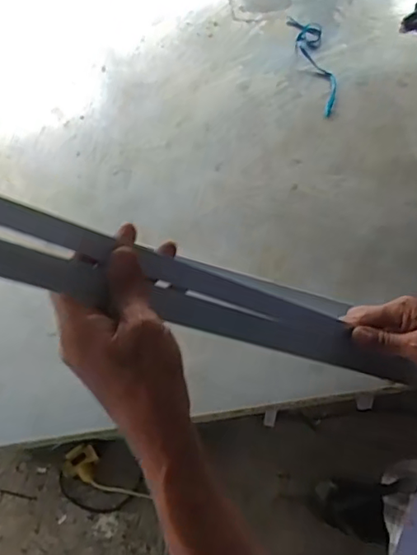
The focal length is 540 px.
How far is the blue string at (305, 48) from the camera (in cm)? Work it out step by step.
Edges: (291, 17), (328, 117)
Physical size ~ 20.4 cm
Size in pixels = sqrt((328 - 291)**2 + (117 - 17)**2) = 107 px
Depth = focal length * physical size / size in pixels = 540 * 20.4 / 107 = 103.0 cm
